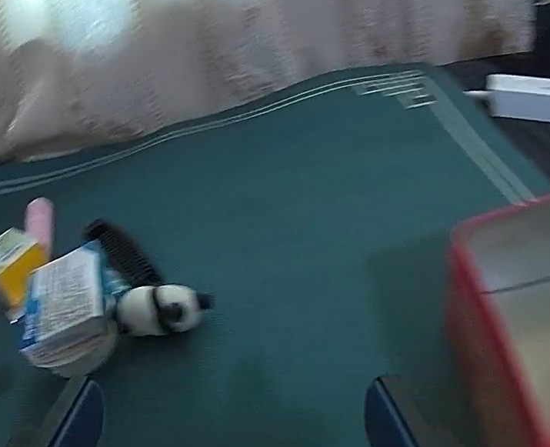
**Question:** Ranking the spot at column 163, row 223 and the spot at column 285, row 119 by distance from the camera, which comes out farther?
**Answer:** spot at column 285, row 119

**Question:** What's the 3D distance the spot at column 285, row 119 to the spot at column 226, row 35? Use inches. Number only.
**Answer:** 4.3

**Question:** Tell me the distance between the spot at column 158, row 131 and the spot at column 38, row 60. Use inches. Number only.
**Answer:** 6.4

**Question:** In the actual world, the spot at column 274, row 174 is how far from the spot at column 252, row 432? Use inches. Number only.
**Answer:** 9.2

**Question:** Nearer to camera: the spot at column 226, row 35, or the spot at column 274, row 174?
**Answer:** spot at column 274, row 174

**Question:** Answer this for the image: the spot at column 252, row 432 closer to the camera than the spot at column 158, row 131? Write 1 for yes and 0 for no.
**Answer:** 1

